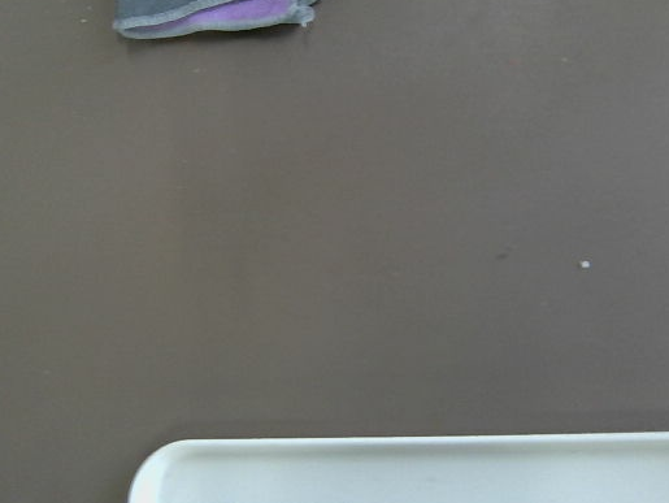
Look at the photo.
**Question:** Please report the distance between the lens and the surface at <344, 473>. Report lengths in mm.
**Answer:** 301 mm

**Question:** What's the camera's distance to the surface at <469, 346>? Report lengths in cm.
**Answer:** 29.8 cm

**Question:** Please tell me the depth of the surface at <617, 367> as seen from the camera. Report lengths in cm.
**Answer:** 28.3 cm

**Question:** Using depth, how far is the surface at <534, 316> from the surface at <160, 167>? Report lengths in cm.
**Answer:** 21.9 cm

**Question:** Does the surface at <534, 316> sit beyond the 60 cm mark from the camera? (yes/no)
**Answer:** no

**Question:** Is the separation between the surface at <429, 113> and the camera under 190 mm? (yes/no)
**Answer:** no

